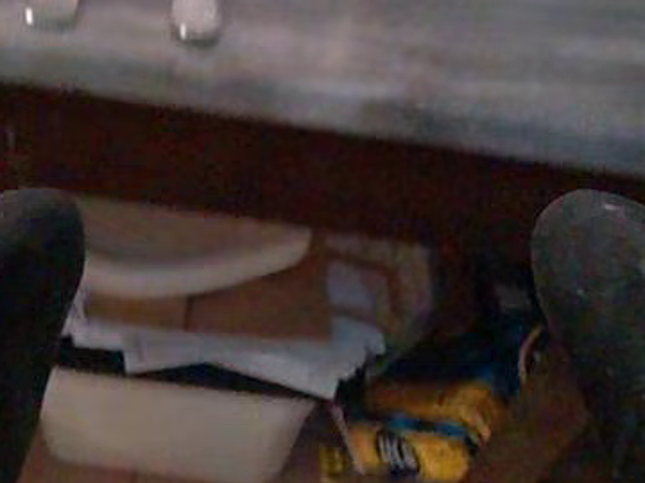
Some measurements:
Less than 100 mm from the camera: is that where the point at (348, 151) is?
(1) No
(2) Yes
(1)
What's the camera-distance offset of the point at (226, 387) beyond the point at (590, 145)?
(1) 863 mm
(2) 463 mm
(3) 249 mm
(2)
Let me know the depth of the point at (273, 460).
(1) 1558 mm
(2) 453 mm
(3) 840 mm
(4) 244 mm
(3)
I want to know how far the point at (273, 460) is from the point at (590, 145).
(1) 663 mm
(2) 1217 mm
(1)
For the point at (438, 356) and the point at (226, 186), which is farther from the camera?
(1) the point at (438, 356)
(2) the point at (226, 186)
(1)
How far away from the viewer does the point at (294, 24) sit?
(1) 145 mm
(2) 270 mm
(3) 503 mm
(2)
